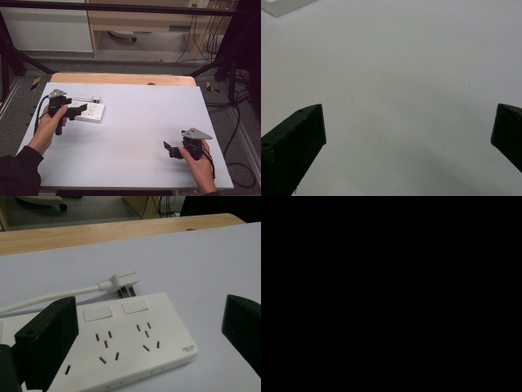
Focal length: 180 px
The strip seen at [130, 339] is at a depth of 179 millimetres.
The plug seen at [123, 282] is at a depth of 219 millimetres.
Point [109, 308] is at a depth of 197 millimetres.
Point [1, 285] is at a depth of 223 millimetres.
Point [169, 253] is at a depth of 337 millimetres.
Point [227, 223] is at a depth of 537 millimetres.
The camera's distance to point [132, 257] comes out to 307 millimetres.
